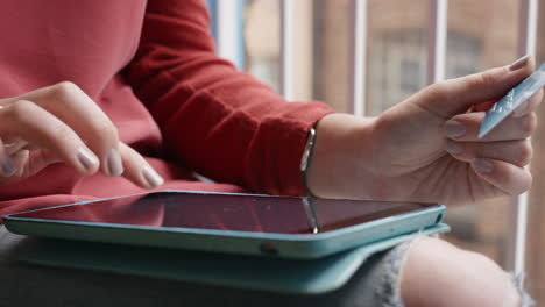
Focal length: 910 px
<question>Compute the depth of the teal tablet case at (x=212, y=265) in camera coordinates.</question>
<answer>Depth: 45.8 cm.</answer>
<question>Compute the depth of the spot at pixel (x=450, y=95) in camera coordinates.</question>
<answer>Depth: 63.9 cm.</answer>
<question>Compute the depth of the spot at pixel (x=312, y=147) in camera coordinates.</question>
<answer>Depth: 72.1 cm.</answer>
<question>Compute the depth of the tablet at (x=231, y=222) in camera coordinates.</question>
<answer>Depth: 48.5 cm.</answer>
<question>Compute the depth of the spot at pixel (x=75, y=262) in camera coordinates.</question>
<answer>Depth: 49.0 cm.</answer>
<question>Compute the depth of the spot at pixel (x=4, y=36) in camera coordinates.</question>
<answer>Depth: 62.8 cm.</answer>
